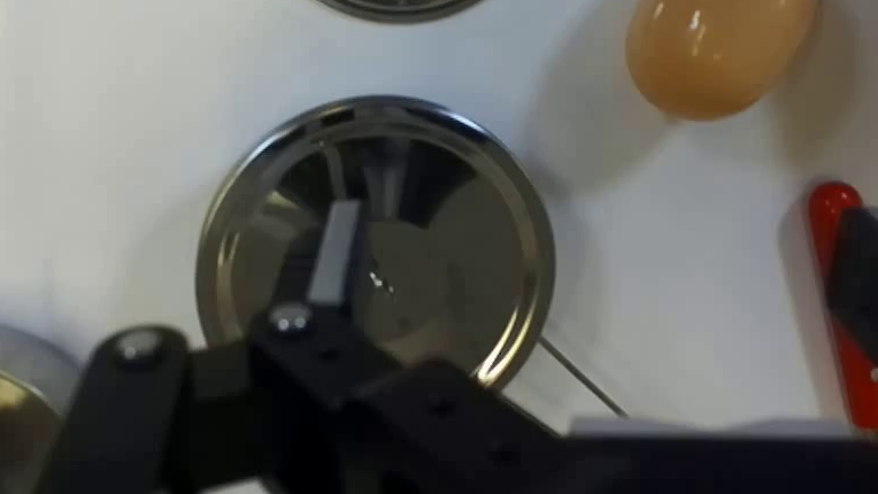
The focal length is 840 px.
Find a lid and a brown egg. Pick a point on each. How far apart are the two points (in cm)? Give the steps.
Lid: pixel (448, 218), depth ≈ 23.6 cm
Brown egg: pixel (723, 15), depth ≈ 22.1 cm
Offset in the image plane ≈ 9.0 cm
Depth offset = 23.6 − 22.1 = 1.5 cm
Straight-line distance = √(offset in the image plane² + depth offset²) = √(9.0² + 1.5²) = 9.1 cm
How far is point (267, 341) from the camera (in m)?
0.113
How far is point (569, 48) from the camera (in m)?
0.257
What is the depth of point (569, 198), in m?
0.266
